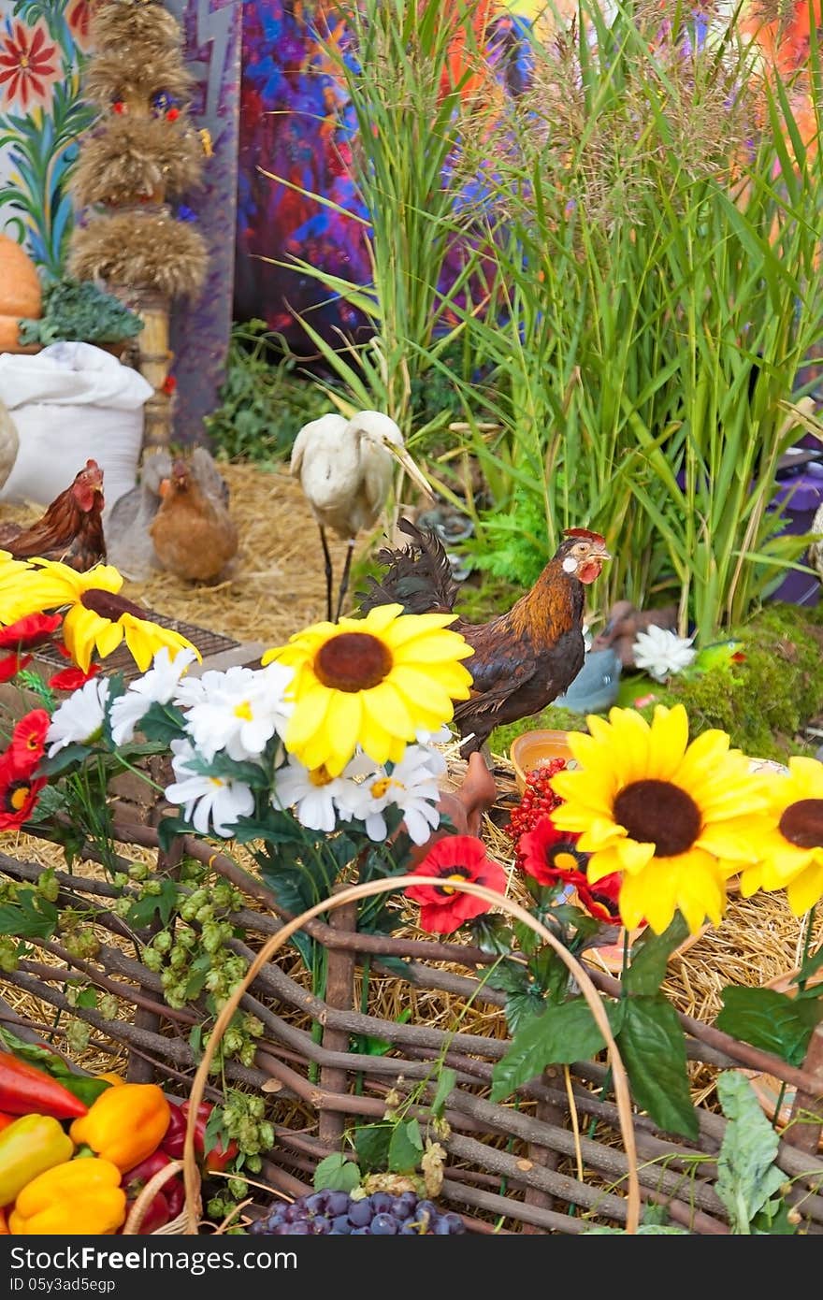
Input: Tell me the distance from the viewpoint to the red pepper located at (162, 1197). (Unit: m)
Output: 1.61 m
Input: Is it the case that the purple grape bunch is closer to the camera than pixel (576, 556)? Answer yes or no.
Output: yes
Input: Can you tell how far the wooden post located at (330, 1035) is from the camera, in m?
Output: 1.62 m
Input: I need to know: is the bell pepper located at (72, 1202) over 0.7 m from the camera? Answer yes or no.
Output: yes
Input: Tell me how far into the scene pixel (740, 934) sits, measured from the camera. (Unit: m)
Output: 2.13 m
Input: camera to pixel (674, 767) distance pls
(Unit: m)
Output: 1.40 m
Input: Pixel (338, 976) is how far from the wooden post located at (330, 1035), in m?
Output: 0.06 m
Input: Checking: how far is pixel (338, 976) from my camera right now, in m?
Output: 1.60 m
